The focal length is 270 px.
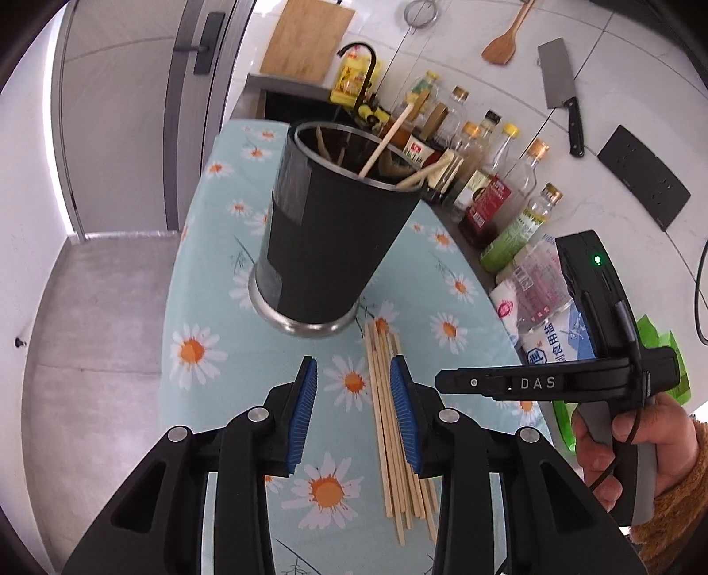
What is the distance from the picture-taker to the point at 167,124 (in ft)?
2.56

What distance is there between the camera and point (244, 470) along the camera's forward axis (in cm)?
5.4

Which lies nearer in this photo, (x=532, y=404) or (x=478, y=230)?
(x=532, y=404)

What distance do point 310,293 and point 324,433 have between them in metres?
0.12

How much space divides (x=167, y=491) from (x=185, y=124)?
1281mm

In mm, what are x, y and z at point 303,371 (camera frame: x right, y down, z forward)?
(-21, 31, 107)

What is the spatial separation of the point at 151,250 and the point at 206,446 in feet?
5.11

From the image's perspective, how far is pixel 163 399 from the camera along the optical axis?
173 mm

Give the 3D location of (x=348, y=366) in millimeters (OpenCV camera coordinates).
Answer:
(-7, 66, 253)

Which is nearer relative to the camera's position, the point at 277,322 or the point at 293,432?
the point at 293,432

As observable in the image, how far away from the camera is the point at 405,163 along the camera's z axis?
0.20 m

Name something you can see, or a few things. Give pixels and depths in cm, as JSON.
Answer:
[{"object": "table", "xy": [207, 247], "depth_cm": 27.1}]

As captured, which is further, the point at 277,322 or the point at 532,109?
the point at 532,109

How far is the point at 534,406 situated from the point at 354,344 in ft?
0.93

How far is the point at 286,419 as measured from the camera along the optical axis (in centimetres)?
7.9

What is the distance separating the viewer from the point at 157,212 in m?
1.11

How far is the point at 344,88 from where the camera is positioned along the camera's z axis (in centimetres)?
83.4

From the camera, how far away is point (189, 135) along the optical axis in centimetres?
86.4
